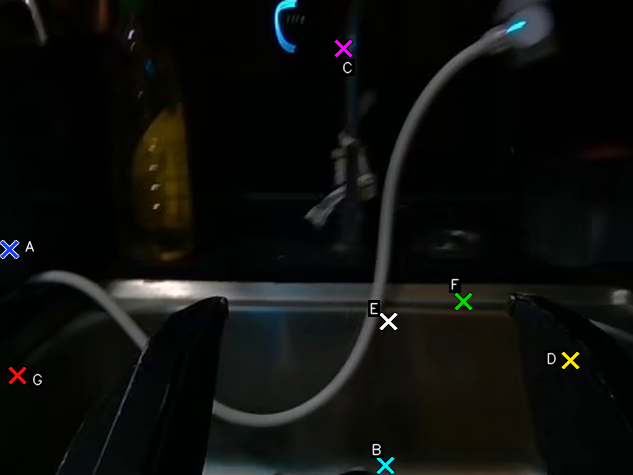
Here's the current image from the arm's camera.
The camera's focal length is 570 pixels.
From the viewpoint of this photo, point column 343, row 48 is 0.528 metres away.
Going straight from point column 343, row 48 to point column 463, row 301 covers 0.264 metres.
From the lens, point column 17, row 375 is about 0.430 metres away.
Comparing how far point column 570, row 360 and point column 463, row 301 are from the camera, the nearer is point column 570, row 360.
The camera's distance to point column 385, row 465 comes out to 0.568 metres.
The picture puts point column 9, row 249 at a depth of 0.486 metres.
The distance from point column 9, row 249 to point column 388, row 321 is 0.341 metres.
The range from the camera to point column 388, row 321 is 0.537 metres.
